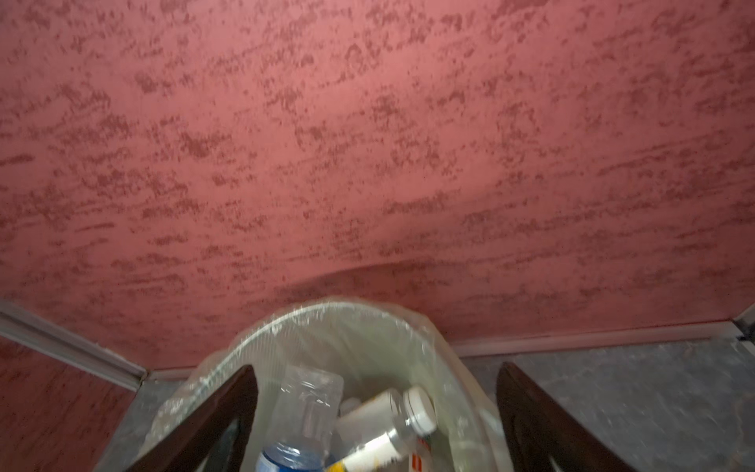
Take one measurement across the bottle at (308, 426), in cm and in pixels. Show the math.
Real size ≈ 6.8 cm
Edges: (272, 415), (331, 433)
Size in pixels = √((331 − 272)² + (433 − 415)²) = 62 px
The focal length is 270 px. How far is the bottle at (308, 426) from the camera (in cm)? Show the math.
Distance from the camera = focal length × real size / size in pixels = 270 × 6.8 / 62 = 29.6 cm
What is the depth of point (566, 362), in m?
0.417
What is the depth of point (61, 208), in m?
0.303
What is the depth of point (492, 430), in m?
0.162
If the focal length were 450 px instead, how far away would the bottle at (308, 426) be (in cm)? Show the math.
Distance from the camera = focal length × real size / size in pixels = 450 × 6.8 / 62 = 49.4 cm
